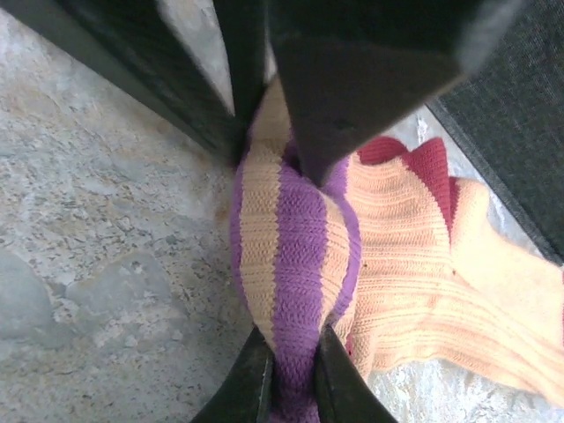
Tell me if point x=199, y=119 is farther away than point x=510, y=380. Yes or no?
Answer: No
how far point x=395, y=297 from point x=199, y=119
Answer: 3.3 inches
Answer this for the image: point x=318, y=322 closer to the camera than point x=395, y=297? Yes or no?
Answer: Yes
Say how much deeper point x=531, y=398 sits than point x=84, y=330.
Answer: 3.8 inches
